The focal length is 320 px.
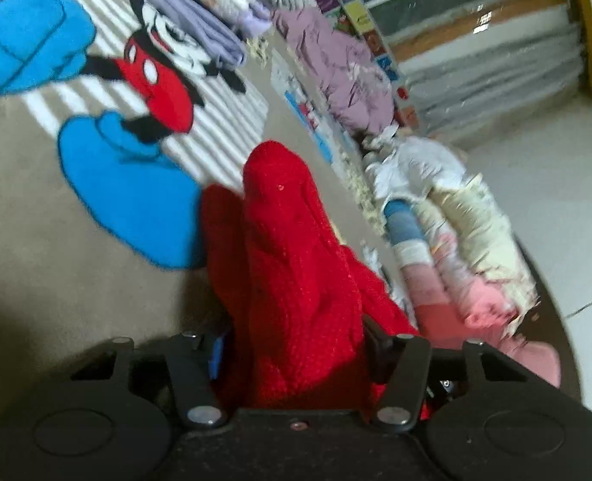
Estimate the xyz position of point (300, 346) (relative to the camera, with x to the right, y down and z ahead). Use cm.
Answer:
(0.1, 3.4, 9.8)

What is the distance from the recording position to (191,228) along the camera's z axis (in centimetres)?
17.6

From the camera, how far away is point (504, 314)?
782 millimetres

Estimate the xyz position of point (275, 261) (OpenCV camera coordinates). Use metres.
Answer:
(-0.007, 0.008, 0.117)

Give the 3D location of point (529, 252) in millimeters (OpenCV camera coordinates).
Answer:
(1125, 52, 1247)

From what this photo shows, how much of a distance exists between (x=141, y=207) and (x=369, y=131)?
1341 mm

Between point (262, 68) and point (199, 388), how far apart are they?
1.886 ft

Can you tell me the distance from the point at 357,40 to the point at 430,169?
32.94 inches

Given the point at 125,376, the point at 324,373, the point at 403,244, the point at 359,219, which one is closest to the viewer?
the point at 125,376

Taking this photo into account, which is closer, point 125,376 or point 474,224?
point 125,376

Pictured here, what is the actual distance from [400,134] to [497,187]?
664mm

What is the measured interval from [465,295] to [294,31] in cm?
109.8

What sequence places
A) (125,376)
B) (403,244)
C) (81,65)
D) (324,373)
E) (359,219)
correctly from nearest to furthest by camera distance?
(125,376) → (324,373) → (81,65) → (359,219) → (403,244)

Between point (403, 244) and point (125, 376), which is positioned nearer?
point (125, 376)

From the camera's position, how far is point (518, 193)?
4.747ft

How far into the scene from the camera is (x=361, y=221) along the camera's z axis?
66.6cm

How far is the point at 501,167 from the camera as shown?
5.257 ft

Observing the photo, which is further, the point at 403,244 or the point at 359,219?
the point at 403,244

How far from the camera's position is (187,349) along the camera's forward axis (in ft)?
0.30

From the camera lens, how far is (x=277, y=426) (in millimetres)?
56

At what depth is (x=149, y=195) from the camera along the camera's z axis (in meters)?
0.15

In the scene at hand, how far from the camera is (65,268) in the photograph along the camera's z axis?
0.10 m

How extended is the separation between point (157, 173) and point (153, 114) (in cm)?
5.0
